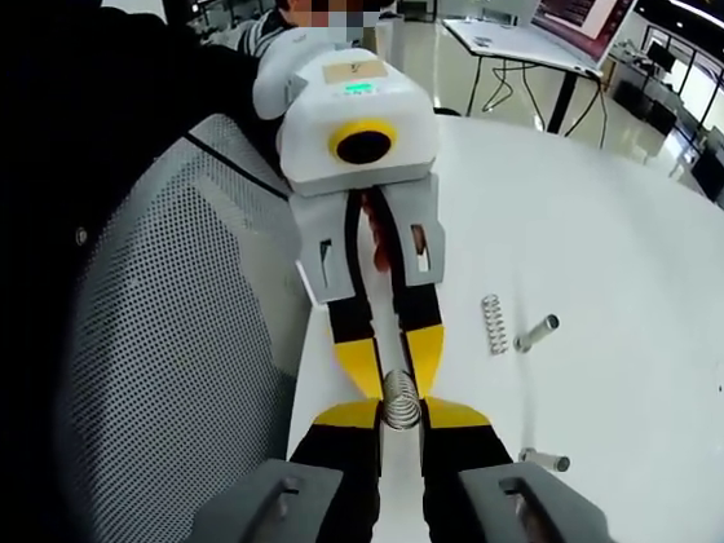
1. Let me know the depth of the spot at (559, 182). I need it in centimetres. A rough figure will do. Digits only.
31
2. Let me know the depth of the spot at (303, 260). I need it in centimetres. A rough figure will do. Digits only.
15
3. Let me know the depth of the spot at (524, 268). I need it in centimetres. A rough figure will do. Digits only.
24
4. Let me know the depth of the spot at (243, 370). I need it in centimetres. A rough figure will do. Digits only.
20
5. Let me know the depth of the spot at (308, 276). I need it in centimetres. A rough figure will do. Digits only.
15
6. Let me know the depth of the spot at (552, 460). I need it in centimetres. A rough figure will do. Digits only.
11
